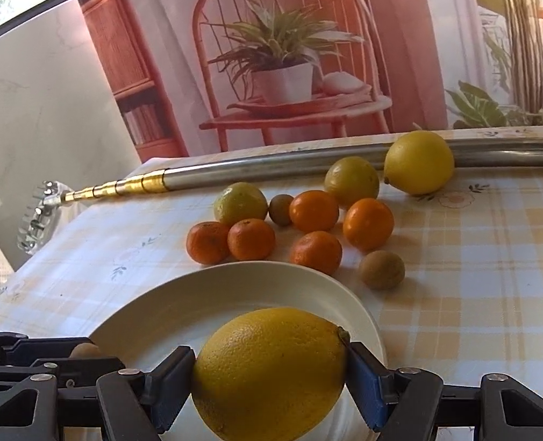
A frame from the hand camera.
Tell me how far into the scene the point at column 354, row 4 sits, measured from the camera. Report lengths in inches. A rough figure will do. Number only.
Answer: 27
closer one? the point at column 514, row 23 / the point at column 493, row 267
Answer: point at column 493, row 267
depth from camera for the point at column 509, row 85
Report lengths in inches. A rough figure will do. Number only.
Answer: 25
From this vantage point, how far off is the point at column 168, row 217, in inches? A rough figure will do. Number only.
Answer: 18
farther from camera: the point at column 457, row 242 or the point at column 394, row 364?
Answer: point at column 457, row 242
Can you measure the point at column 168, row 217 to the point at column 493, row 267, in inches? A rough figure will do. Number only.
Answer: 13
